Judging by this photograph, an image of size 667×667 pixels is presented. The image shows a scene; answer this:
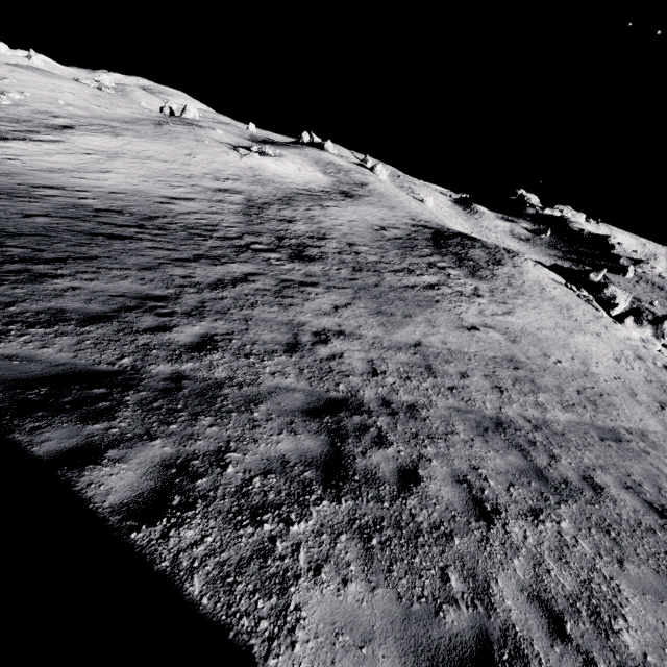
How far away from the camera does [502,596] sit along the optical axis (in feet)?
11.3

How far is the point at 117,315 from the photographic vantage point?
7.29m

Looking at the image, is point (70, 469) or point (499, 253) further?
point (499, 253)

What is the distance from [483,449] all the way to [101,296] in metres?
9.12

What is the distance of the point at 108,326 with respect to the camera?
22.1 ft

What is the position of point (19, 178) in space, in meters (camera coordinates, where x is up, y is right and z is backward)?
(8.16, -16.56, -17.58)

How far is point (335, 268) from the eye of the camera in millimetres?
17750

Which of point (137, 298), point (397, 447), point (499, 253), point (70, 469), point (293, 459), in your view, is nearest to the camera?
point (70, 469)

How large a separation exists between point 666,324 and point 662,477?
24078 mm

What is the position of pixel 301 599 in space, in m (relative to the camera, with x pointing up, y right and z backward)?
(-2.26, -0.27, -2.83)

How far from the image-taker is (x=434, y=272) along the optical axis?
21.6m

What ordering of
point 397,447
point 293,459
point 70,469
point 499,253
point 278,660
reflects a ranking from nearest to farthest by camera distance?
point 278,660 < point 70,469 < point 293,459 < point 397,447 < point 499,253

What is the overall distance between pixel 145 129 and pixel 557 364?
137ft

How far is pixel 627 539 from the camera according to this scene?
199 inches

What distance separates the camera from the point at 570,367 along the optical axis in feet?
45.6

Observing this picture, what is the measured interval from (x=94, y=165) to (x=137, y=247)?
670 inches

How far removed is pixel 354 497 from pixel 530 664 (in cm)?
211

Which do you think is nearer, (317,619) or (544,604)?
(317,619)

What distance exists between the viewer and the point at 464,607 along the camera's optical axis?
3.21 metres

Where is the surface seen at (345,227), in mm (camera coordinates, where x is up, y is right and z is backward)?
(8574, 971, -27031)

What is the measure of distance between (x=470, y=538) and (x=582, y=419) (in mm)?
7852

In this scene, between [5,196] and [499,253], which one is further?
[499,253]

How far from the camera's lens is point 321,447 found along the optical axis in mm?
5012
